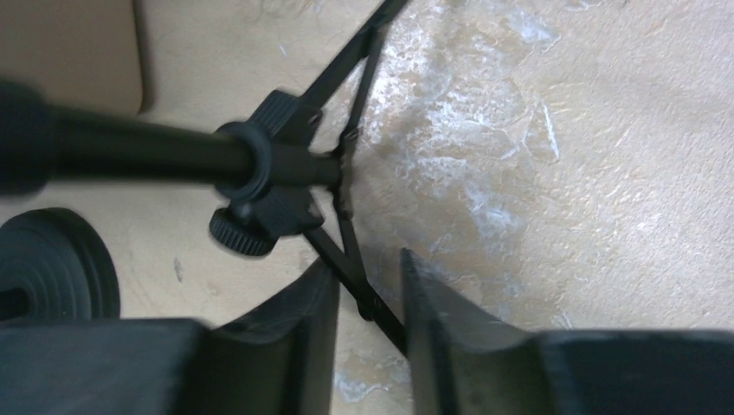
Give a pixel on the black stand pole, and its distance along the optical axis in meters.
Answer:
(130, 152), 0.073 meters

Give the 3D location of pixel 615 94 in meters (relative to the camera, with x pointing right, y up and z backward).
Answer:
(0.085, 0.042, -0.131)

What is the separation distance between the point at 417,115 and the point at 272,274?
0.102 meters

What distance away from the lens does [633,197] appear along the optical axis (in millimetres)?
130

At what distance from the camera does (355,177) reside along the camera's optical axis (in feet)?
0.545

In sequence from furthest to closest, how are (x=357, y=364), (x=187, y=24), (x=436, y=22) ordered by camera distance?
(x=187, y=24), (x=357, y=364), (x=436, y=22)

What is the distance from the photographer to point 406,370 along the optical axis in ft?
0.535

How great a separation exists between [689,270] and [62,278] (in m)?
0.308

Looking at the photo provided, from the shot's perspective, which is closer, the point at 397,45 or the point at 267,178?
the point at 267,178

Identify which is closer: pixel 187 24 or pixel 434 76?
pixel 434 76

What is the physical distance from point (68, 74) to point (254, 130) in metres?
0.118

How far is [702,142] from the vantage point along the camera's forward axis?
0.123 metres

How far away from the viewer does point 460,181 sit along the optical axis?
151 mm

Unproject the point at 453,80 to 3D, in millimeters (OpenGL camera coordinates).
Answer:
(32, 53, -150)

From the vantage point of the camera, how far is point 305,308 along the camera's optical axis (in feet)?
0.288

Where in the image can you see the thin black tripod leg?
(344,262)

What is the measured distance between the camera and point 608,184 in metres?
0.133

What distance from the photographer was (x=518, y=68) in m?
0.141
